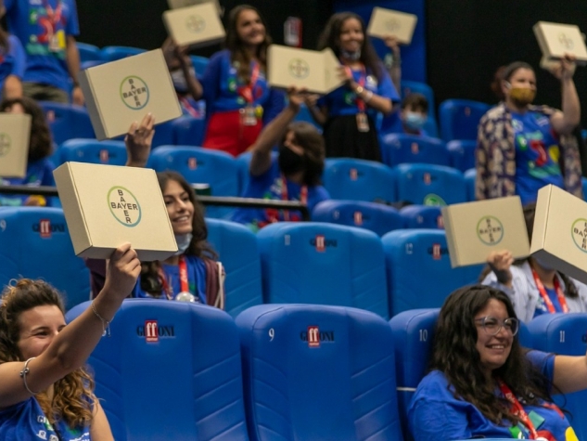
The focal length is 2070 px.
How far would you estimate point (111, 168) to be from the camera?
4.07 m

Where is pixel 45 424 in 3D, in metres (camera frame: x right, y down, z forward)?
(-0.53, 0.43, 4.40)

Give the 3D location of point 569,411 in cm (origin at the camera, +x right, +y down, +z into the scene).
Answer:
(81, 56, 608)

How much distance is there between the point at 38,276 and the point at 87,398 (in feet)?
5.66

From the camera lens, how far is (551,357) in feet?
19.6

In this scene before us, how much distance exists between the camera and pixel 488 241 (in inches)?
264

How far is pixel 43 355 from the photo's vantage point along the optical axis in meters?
4.12

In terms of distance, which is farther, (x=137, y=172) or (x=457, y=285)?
(x=457, y=285)

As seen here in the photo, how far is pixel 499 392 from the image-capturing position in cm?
573

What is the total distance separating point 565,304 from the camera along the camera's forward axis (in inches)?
272

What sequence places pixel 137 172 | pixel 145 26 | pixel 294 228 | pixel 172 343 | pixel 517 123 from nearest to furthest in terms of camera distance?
1. pixel 137 172
2. pixel 172 343
3. pixel 294 228
4. pixel 517 123
5. pixel 145 26

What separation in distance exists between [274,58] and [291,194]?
814 mm

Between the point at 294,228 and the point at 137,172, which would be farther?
the point at 294,228

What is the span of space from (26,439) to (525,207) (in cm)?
331

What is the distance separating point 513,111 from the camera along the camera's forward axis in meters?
9.45

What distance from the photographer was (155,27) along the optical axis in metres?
16.8

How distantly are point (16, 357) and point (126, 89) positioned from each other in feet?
4.86

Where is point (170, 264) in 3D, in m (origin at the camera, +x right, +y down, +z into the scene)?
(-0.36, 0.13, 6.00)

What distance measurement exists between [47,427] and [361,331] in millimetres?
1448

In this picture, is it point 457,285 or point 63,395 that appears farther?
point 457,285

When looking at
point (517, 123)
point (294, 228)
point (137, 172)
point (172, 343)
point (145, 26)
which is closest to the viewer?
point (137, 172)

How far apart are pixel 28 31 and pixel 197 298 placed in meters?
5.06

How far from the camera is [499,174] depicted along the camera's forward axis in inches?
366
